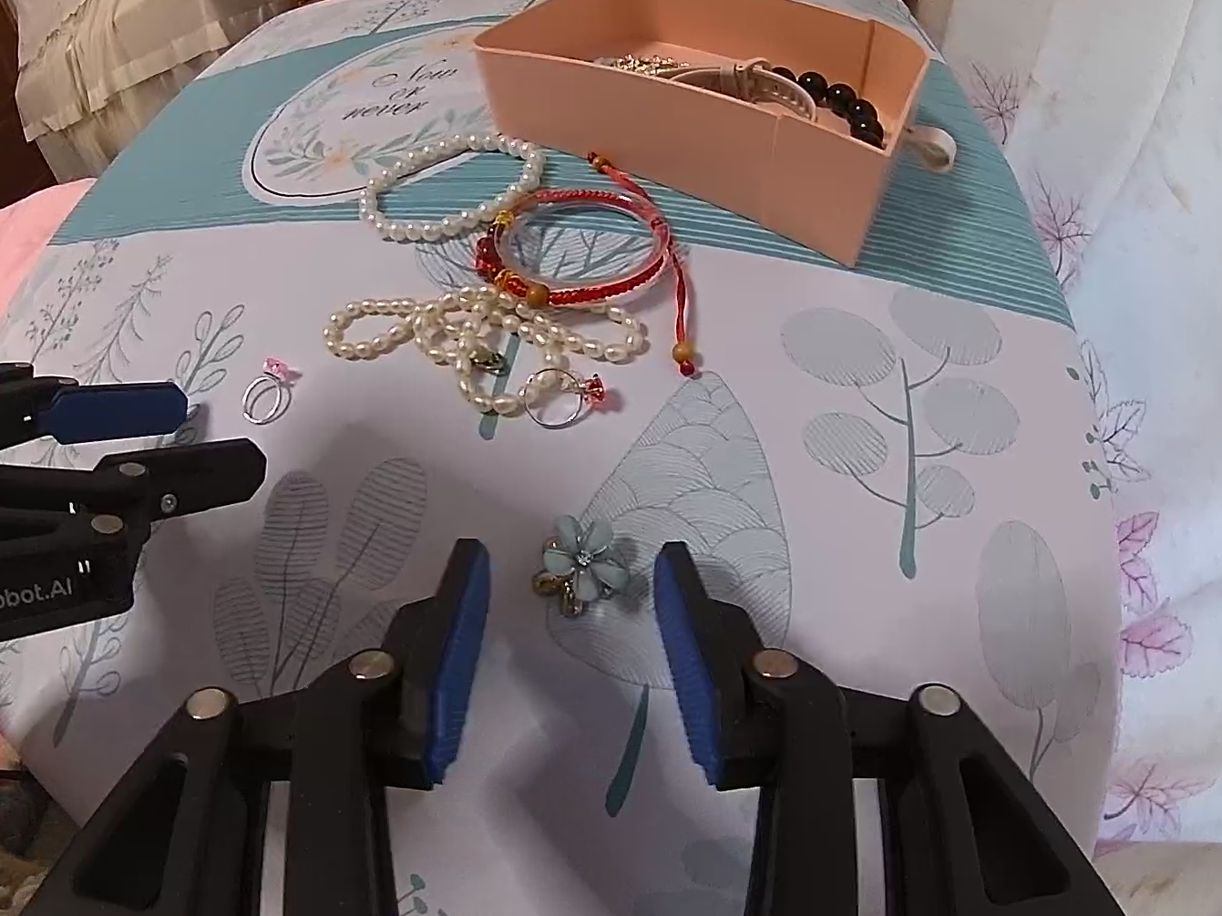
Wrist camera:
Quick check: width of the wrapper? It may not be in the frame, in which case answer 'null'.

null

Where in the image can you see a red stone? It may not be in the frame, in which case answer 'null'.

column 559, row 395

